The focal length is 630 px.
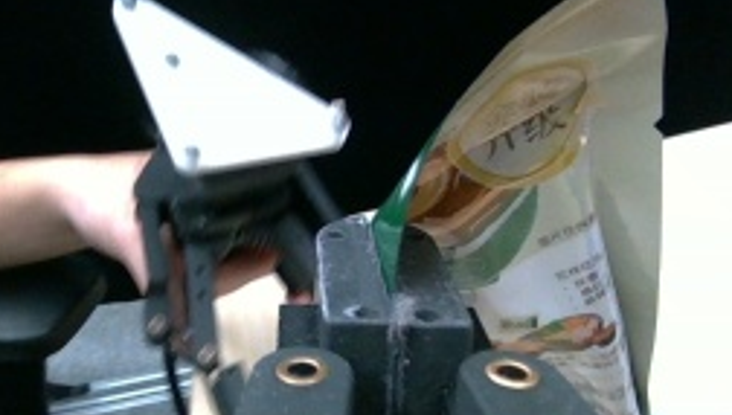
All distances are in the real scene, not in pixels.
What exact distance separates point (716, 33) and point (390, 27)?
0.49 meters

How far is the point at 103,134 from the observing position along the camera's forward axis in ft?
3.24

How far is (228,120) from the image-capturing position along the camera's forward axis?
0.707ft

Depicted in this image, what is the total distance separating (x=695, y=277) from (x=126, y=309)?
1371 mm

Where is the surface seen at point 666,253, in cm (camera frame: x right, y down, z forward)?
(19.1, 3.0, 42.2)

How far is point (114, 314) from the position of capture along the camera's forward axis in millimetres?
1496

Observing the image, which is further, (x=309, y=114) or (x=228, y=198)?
(x=228, y=198)

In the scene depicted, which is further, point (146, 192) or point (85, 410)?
point (85, 410)

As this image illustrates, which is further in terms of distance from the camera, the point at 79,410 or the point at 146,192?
the point at 79,410

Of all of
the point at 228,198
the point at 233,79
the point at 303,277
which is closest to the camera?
the point at 233,79

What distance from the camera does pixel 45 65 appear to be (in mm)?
921

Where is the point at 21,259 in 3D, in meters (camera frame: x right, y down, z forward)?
(-0.213, 0.032, 0.372)

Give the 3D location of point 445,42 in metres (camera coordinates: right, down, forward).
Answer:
(0.111, -0.236, 0.920)

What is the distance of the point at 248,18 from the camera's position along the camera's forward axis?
2.931 feet

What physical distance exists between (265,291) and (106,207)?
156mm

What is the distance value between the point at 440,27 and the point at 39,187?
26.90 inches

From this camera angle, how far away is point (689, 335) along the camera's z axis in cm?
36.0

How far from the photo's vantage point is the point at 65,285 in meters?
0.38

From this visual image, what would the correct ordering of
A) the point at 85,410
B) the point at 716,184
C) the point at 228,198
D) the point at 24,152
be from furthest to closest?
the point at 85,410
the point at 24,152
the point at 716,184
the point at 228,198

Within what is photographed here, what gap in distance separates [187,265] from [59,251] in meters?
0.16

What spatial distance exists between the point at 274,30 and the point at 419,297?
87.0 centimetres

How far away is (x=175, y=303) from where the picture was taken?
246mm

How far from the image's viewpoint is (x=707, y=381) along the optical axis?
1.088 ft
